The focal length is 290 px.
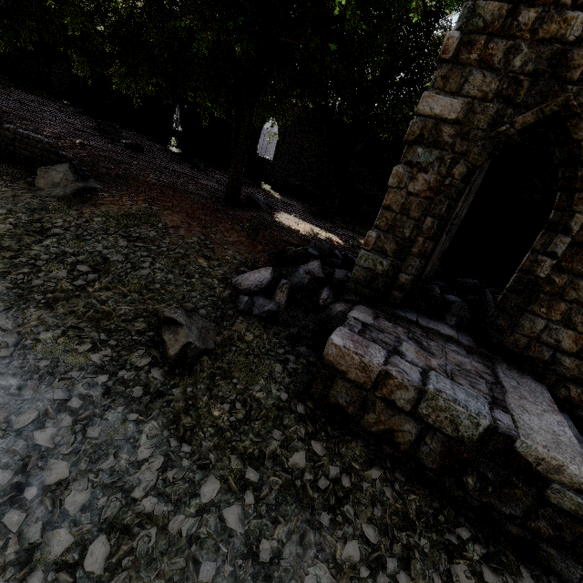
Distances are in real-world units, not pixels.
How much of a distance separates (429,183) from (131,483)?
21.0 feet

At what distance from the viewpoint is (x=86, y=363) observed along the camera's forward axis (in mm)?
4332

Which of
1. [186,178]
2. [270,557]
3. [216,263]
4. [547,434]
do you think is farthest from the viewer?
[186,178]

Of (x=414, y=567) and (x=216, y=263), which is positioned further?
(x=216, y=263)

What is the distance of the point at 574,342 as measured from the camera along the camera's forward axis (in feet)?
16.4

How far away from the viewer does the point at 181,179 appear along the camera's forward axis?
11750mm

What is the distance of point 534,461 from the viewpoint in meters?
3.54

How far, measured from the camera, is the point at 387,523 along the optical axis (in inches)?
145

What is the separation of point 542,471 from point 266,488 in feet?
11.0

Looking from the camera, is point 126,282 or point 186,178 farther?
point 186,178

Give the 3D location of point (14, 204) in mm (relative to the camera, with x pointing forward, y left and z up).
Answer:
(7023, 6683, 2096)

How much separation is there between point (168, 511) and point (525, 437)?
4.30 metres

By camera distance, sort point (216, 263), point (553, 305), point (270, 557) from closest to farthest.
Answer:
point (270, 557)
point (553, 305)
point (216, 263)

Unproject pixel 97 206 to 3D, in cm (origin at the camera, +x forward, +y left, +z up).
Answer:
(789, 524, 230)

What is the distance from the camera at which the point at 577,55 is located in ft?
13.8

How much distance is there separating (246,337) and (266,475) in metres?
2.42

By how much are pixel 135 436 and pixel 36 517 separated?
106 cm

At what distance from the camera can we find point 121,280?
5.93 meters

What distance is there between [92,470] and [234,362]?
7.55ft

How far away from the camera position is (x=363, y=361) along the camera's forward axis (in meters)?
4.23

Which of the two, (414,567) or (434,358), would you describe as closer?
(414,567)

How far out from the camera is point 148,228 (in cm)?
766

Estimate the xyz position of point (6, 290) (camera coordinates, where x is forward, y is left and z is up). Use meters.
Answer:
(4.99, 4.88, 0.02)
